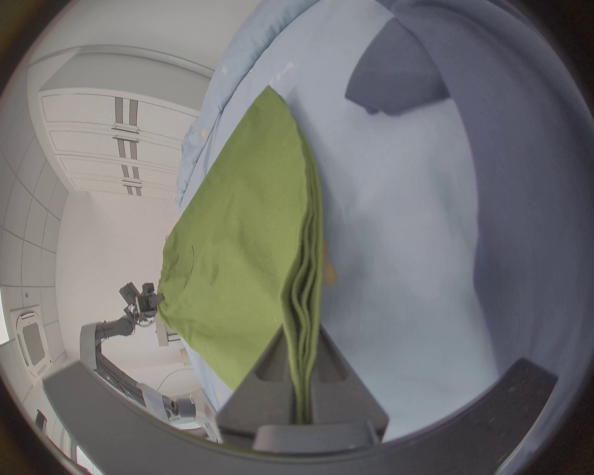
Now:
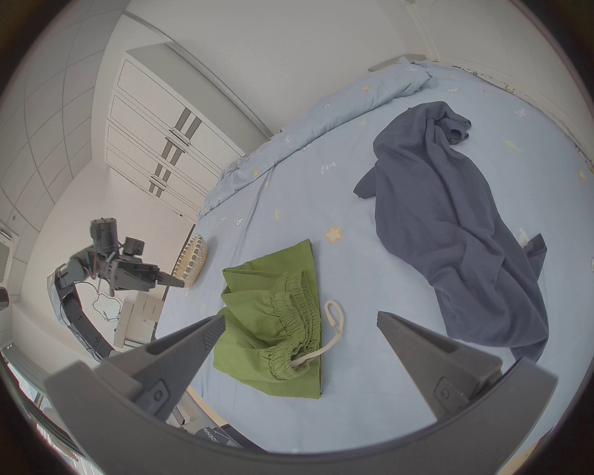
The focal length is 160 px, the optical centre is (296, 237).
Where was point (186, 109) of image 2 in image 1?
[116, 98]
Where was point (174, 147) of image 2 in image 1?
[125, 141]
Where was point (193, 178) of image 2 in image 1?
[161, 163]
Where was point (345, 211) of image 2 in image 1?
[332, 173]
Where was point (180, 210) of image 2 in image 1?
[167, 198]
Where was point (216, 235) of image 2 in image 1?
hidden
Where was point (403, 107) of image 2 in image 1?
out of view
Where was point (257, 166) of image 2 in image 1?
[203, 123]
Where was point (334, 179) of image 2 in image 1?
[293, 91]
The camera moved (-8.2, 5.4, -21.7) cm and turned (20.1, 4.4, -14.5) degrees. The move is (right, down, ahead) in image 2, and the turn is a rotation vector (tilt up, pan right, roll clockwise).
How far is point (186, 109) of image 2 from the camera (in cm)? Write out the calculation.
Match in image 1: (116, 98)
Lens distortion: too large to triangulate
Estimated depth: about 88.1 cm
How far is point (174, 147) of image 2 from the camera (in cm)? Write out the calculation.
Match in image 1: (125, 141)
Lens distortion: too large to triangulate
Estimated depth: about 116.8 cm
